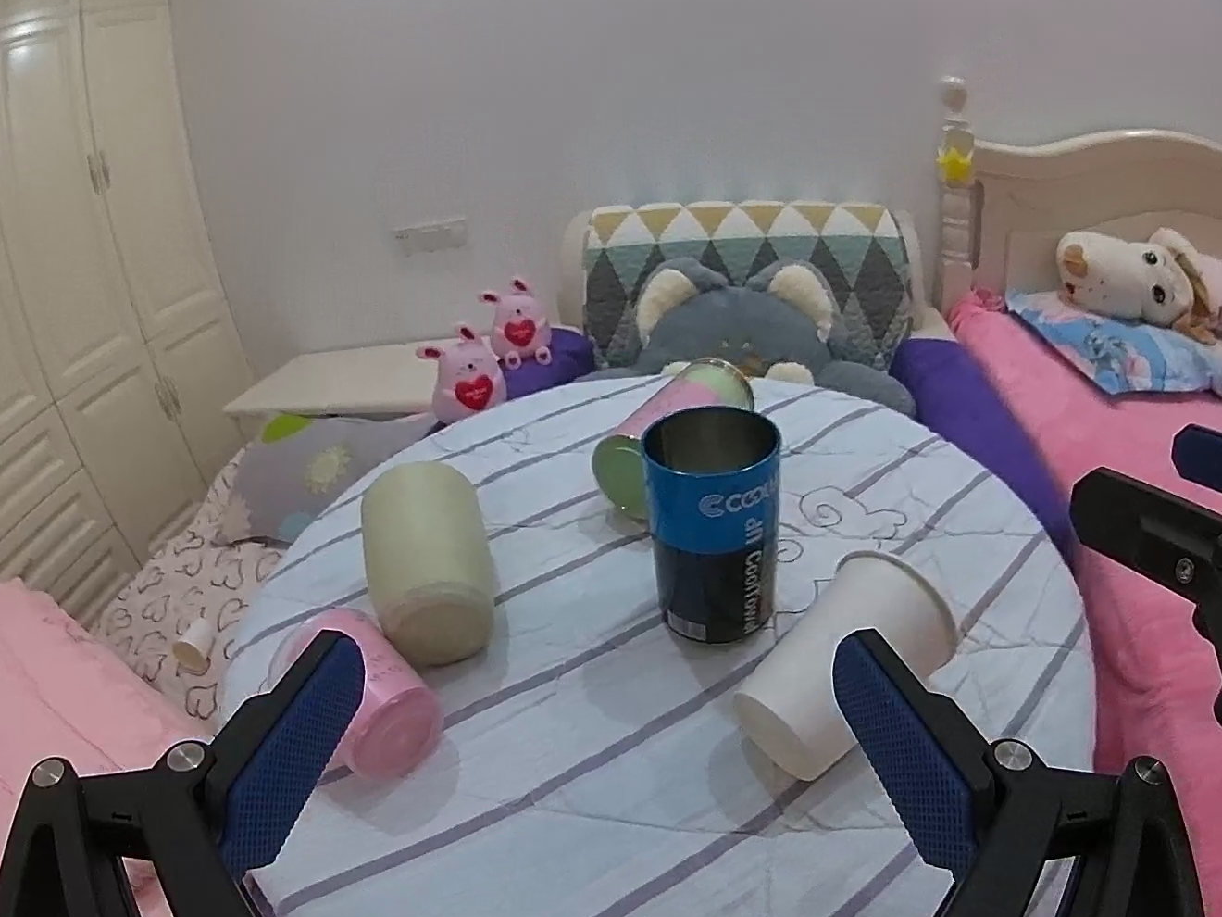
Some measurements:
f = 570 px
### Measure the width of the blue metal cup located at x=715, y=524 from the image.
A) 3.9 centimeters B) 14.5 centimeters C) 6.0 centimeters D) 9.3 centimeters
C

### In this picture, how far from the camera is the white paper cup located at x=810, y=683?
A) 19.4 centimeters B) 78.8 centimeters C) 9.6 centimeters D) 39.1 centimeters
A

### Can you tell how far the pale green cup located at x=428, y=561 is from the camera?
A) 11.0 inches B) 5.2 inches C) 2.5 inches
A

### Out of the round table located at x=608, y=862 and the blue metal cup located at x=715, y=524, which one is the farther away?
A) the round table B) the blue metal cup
B

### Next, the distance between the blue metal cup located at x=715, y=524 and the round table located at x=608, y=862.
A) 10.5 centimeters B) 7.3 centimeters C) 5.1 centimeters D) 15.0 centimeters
D

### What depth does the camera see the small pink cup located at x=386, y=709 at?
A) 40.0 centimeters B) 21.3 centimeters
B

